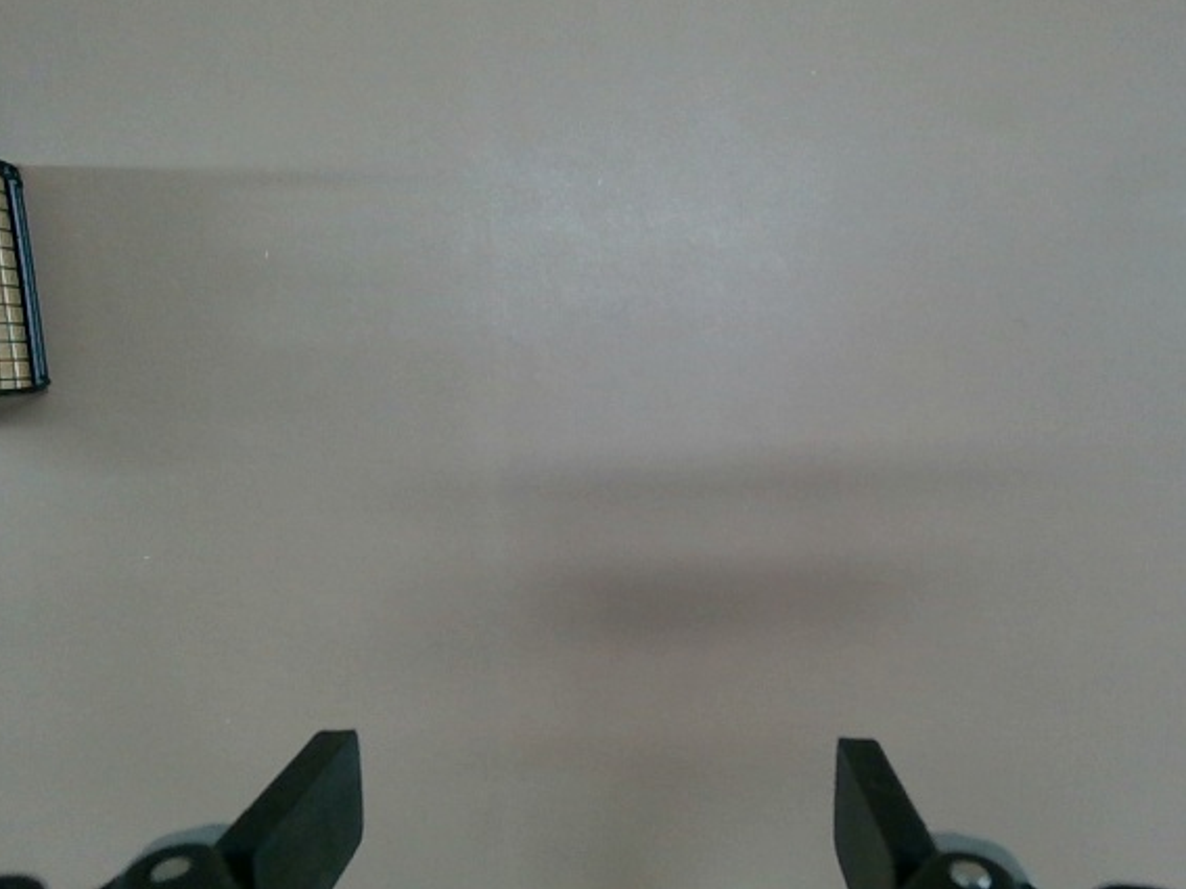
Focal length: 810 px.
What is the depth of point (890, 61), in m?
0.543
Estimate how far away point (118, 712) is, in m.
0.620
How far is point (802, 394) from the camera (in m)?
0.576
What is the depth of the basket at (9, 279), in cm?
56.3
